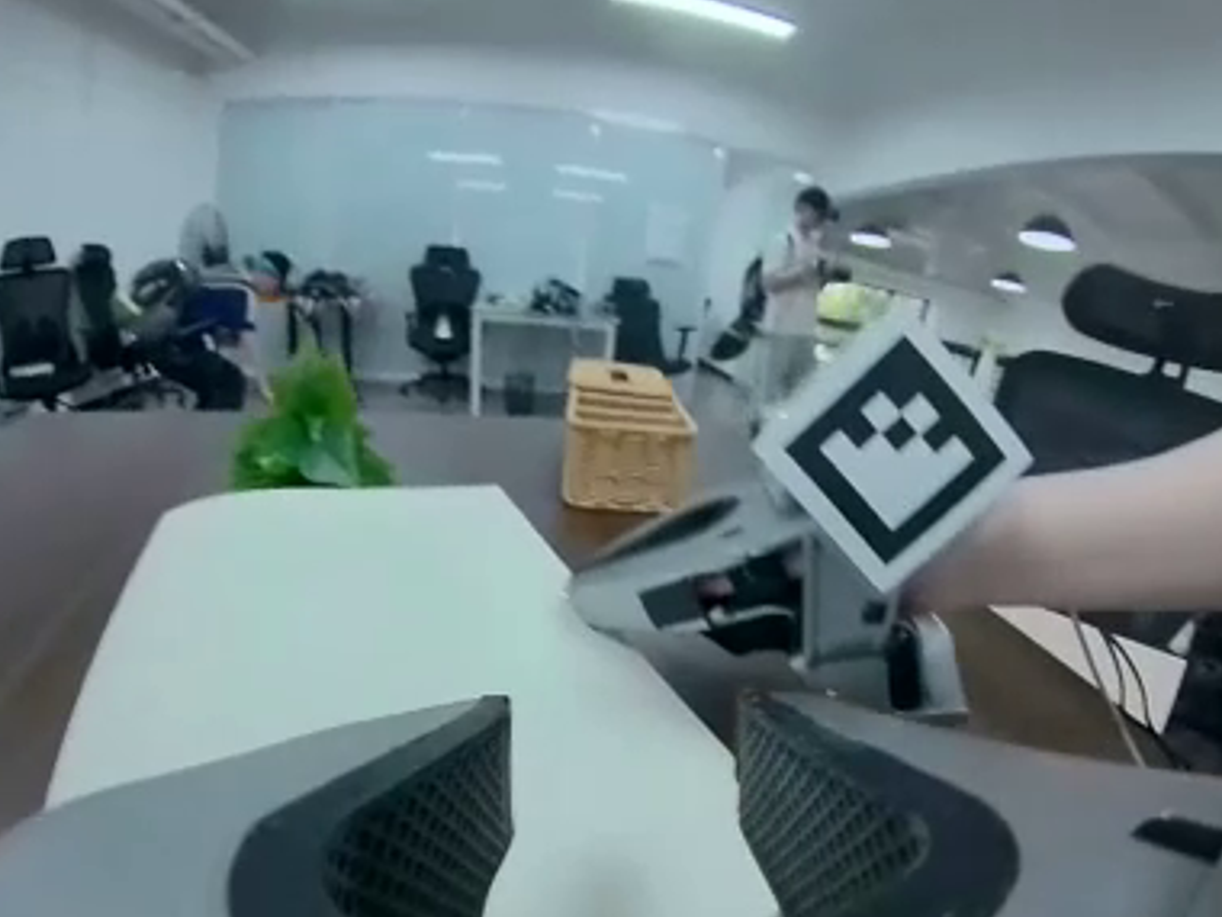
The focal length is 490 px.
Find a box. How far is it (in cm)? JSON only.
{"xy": [628, 426], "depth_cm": 46.6}
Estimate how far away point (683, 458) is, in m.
0.482
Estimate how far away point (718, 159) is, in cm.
389.0
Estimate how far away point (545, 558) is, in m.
0.286
